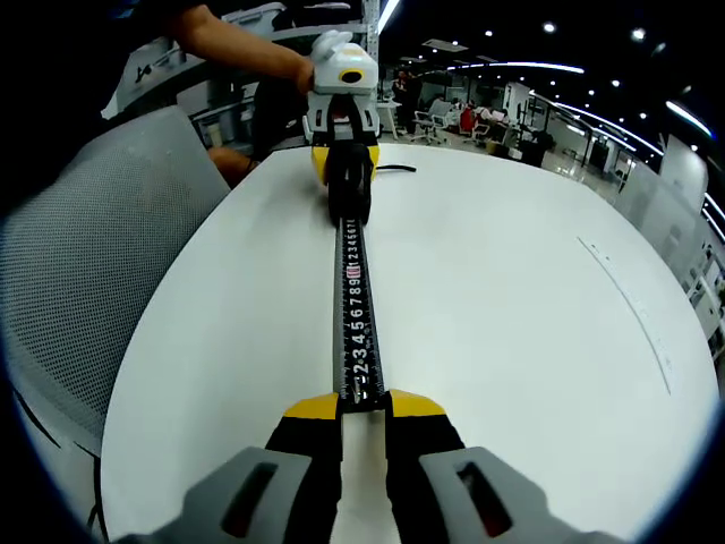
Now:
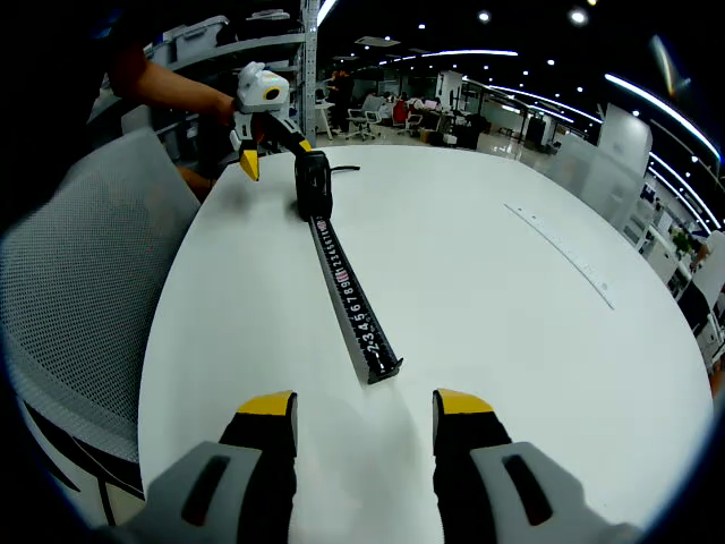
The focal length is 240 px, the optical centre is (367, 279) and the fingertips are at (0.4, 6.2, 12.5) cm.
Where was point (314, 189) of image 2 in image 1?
[346, 184]
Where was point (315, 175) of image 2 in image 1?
[348, 166]
